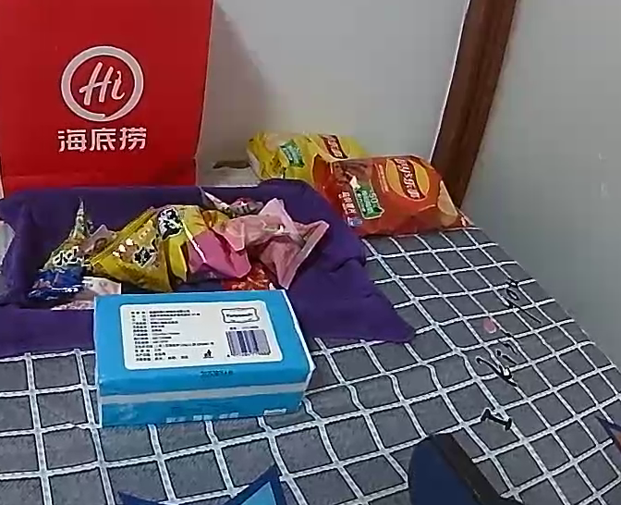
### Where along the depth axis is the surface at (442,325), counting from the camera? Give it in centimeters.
Approximately 57.2 cm

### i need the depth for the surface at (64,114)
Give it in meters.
Approximately 0.534 m

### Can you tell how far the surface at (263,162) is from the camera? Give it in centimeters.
Approximately 73.2 cm

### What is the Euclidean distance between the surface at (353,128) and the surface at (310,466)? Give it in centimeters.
Approximately 58.6 cm

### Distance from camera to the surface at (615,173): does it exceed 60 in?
No

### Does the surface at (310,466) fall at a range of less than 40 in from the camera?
Yes

